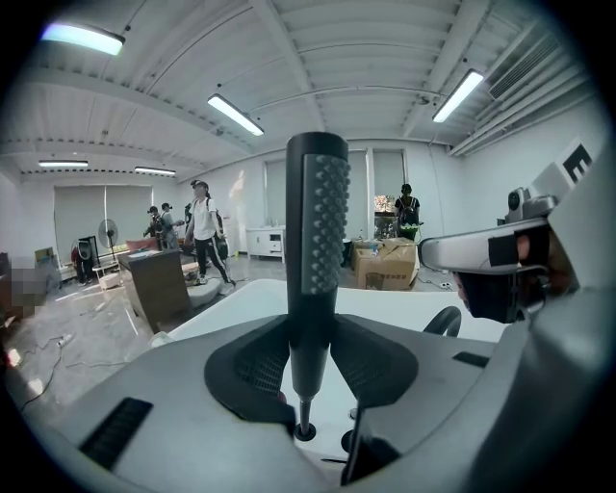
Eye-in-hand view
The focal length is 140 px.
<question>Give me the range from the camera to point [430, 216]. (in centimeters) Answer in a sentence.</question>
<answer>Point [430, 216] lies at roughly 411.0 cm from the camera.</answer>
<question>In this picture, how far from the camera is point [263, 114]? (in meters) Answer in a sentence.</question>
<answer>The depth of point [263, 114] is 3.052 m.</answer>
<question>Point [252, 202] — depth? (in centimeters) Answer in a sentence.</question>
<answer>The z-distance from the camera to point [252, 202] is 582.0 cm.</answer>
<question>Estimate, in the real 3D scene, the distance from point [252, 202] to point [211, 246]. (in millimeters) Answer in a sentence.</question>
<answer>Measured in 3D, the distance from point [252, 202] to point [211, 246] is 3805 mm.</answer>
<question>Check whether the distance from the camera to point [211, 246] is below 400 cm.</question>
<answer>Yes</answer>
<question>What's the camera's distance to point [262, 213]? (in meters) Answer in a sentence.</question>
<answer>Relative to the camera, point [262, 213] sits at a depth of 5.795 m.</answer>
